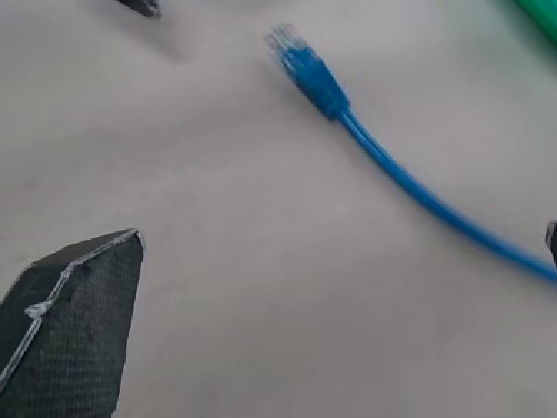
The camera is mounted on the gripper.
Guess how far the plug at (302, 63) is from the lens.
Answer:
around 201 mm
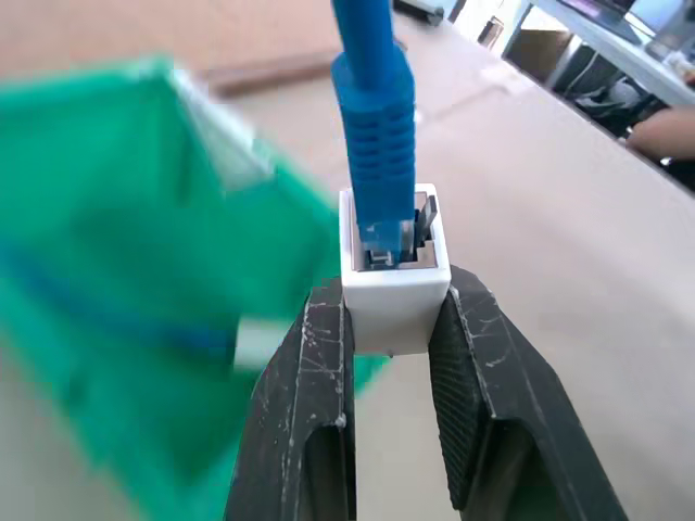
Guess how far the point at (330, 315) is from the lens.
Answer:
around 76 mm
